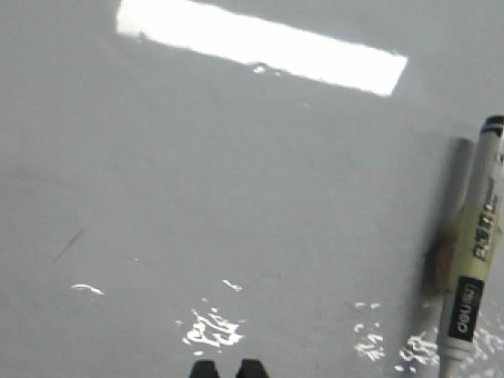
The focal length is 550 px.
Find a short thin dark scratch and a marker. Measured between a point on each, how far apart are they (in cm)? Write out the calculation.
Short thin dark scratch: at (80, 232), depth ≈ 22.3 cm
Marker: at (475, 245), depth ≈ 24.1 cm
Offset in the image plane ≈ 16.8 cm
Depth offset = 24.1 − 22.3 = 1.8 cm
Distance = √(offset in the image plane² + depth offset²) = √(16.8² + 1.8²) = 16.9 cm
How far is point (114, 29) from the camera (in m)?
0.23
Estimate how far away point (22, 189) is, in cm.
21.7
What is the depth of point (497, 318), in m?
0.28
